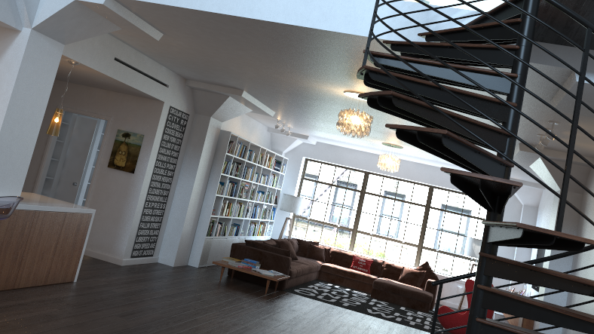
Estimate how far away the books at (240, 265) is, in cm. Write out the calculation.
Edges: (228, 263), (251, 266)
Real size: about 37.0 cm
Apparent size = sqrt((251 - 228)^2 + (266 - 263)^2) = 23 px
Focal length: about 670 px
Distance from the camera = focal length * real size / apparent size = 670 * 37.0 / 23 = 1077.8 cm
